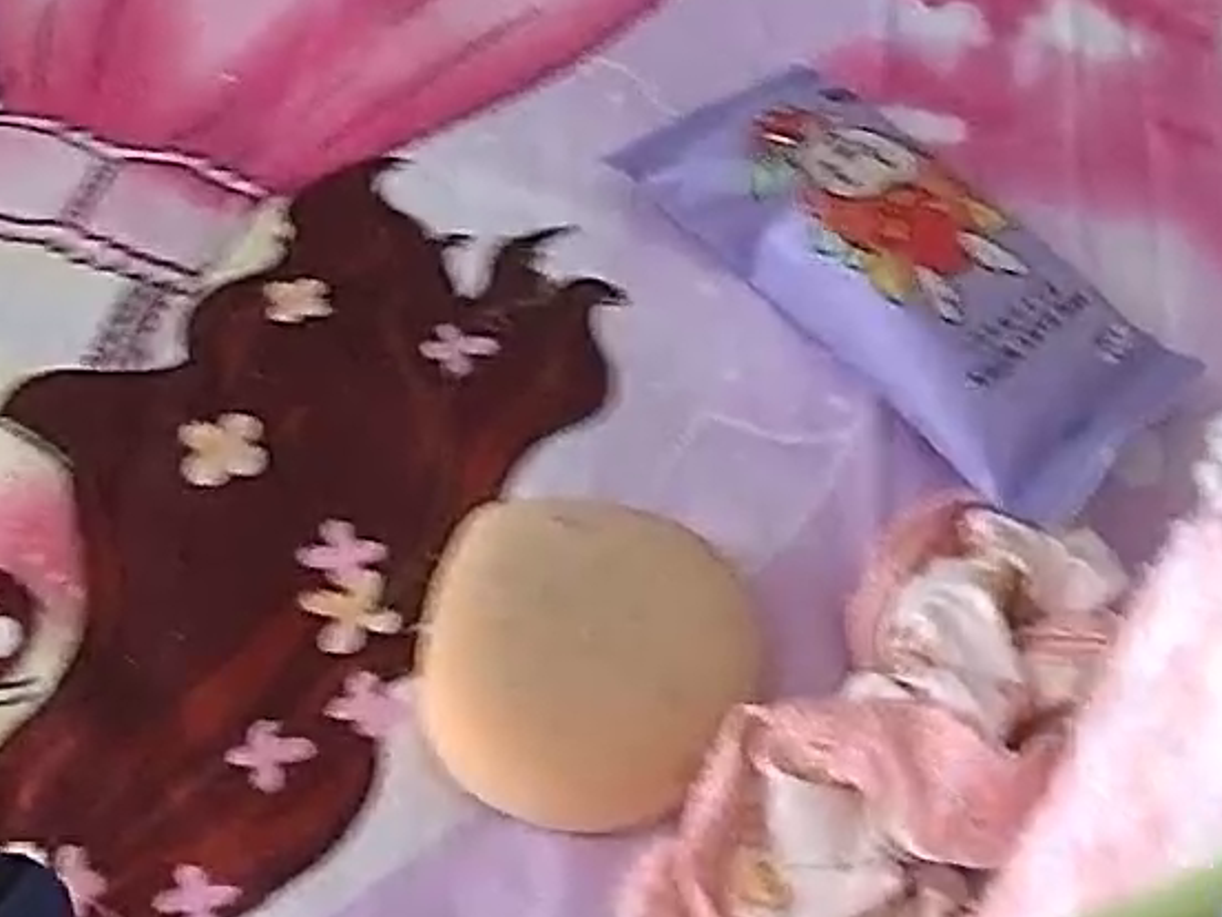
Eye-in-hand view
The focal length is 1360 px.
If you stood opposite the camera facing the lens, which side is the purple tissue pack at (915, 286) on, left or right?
left

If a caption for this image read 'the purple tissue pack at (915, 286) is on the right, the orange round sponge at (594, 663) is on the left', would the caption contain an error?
no

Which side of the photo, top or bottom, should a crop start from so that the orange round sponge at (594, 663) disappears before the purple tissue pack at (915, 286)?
bottom

